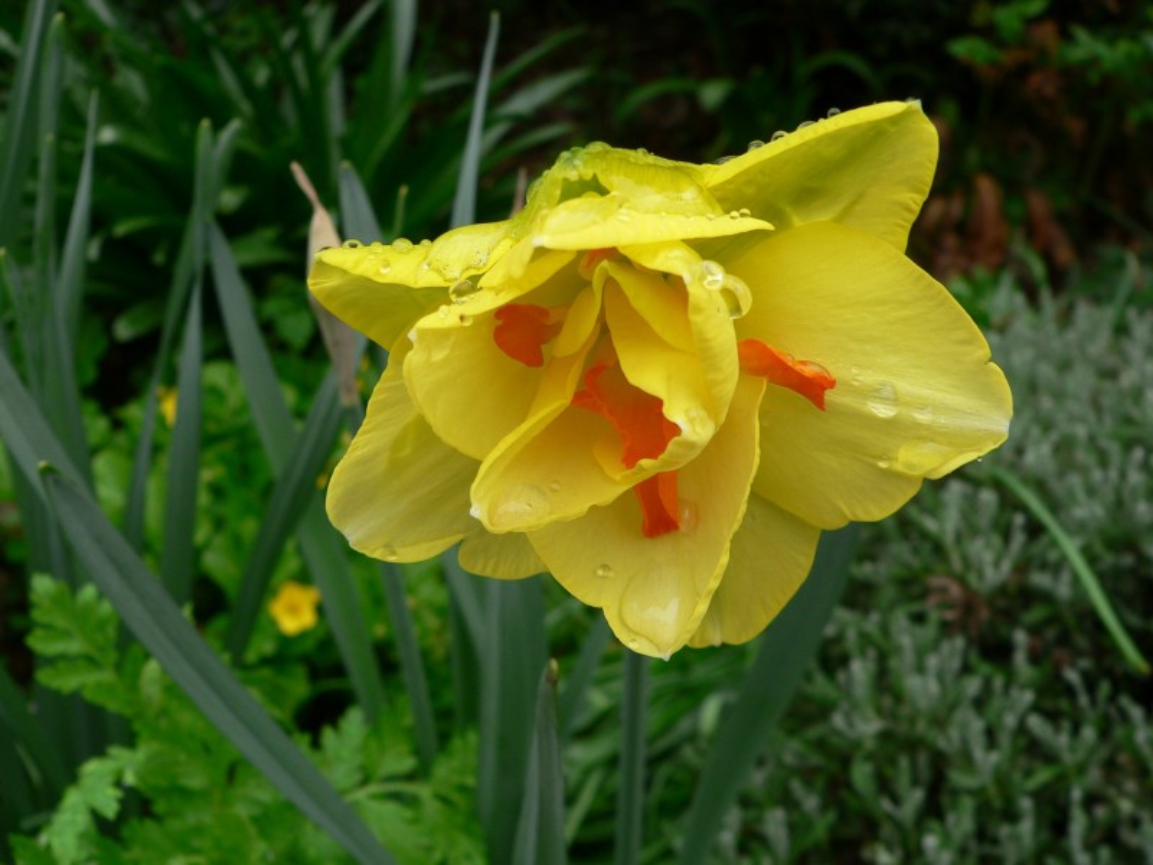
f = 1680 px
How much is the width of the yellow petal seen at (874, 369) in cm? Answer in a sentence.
The span of the yellow petal seen at (874, 369) from edge to edge is 3.5 centimetres.
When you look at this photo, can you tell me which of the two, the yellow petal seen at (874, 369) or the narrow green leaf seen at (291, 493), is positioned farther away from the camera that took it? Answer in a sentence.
Checking the yellow petal seen at (874, 369) against the narrow green leaf seen at (291, 493), the farther from the camera turns out to be the narrow green leaf.
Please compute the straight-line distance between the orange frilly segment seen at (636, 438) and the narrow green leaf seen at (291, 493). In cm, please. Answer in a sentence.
The direct distance between the orange frilly segment seen at (636, 438) and the narrow green leaf seen at (291, 493) works out to 12.7 centimetres.
